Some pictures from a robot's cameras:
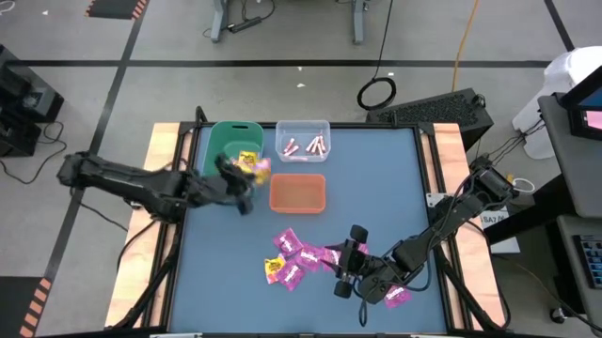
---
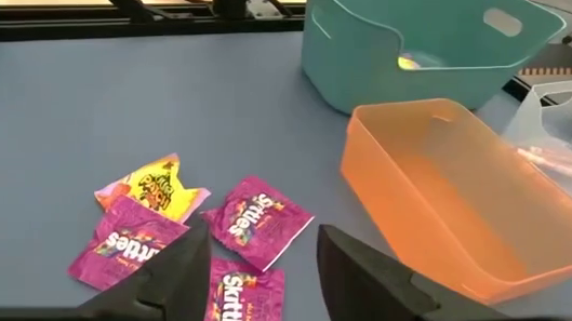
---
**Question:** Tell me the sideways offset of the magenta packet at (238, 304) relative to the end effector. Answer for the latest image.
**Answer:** left: 0.008 m

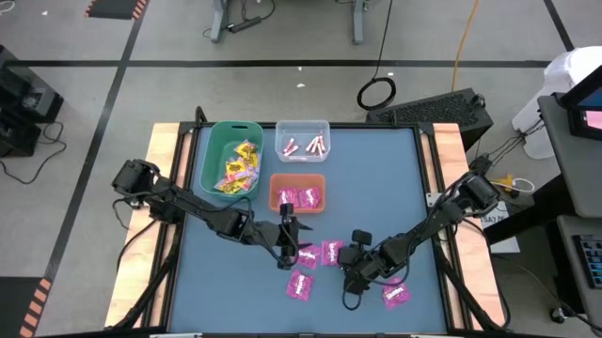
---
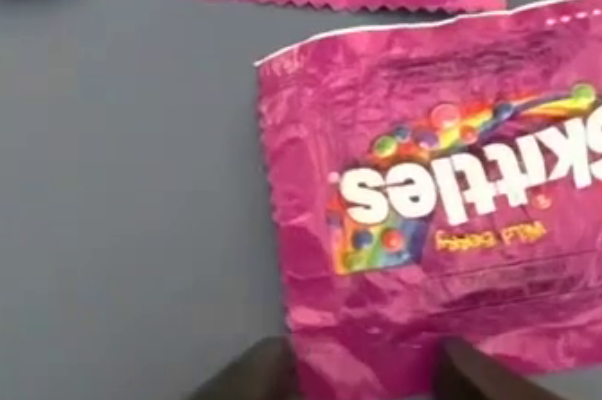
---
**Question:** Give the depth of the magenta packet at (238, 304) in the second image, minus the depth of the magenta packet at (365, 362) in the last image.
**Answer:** 0.141 m

